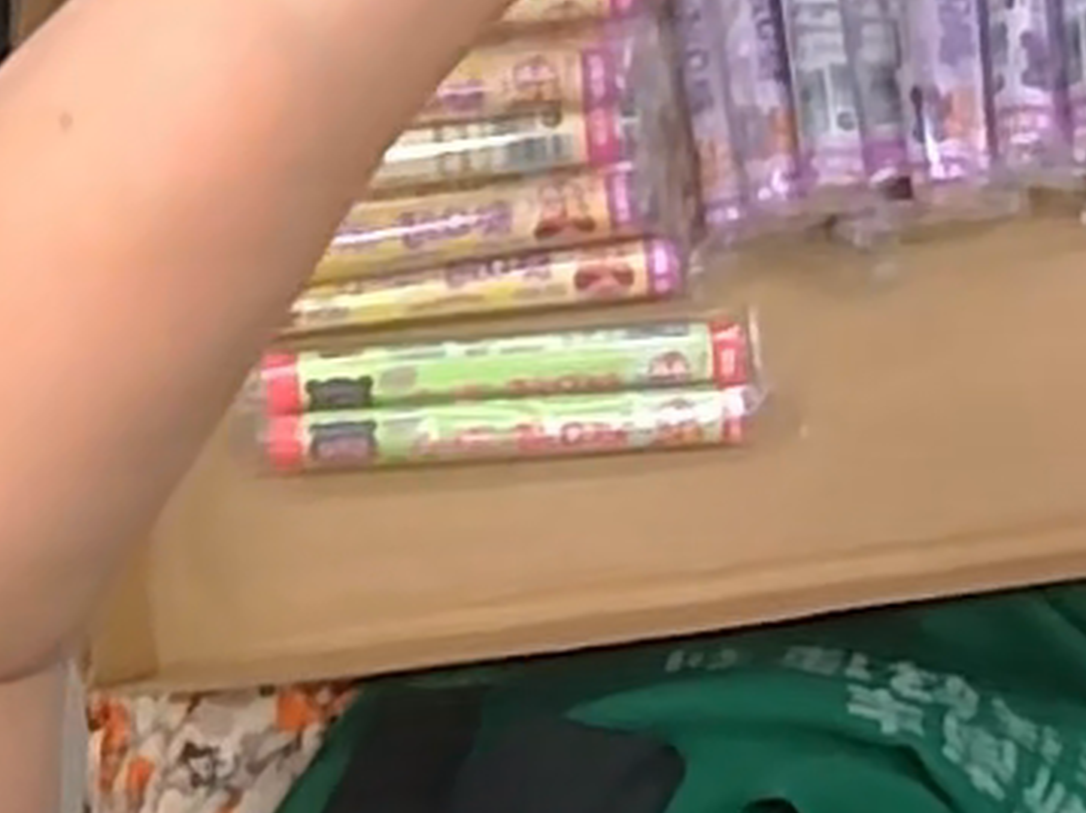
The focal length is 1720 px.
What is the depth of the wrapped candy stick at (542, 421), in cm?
50.4
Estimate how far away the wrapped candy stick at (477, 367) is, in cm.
51.2
